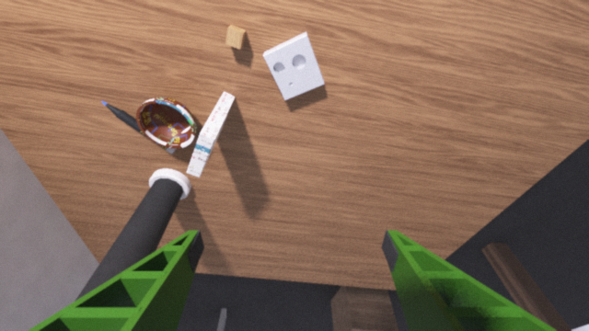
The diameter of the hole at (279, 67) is 1.8 centimeters.
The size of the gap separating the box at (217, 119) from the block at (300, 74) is 8.5 centimeters.
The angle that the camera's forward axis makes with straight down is 40°.
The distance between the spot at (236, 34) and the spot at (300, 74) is 10.9 centimeters.
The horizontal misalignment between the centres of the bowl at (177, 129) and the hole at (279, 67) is 22.9 centimeters.
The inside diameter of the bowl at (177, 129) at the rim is 9.0 centimeters.
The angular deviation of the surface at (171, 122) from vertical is 89°.
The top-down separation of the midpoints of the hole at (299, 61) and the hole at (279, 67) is 3.3 centimeters.
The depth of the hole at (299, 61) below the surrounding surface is 1.2 centimeters.
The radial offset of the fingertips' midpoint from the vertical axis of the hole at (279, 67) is 3.0 centimeters.
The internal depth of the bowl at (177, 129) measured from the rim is 3.5 centimeters.
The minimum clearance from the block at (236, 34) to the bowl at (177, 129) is 13.5 centimeters.
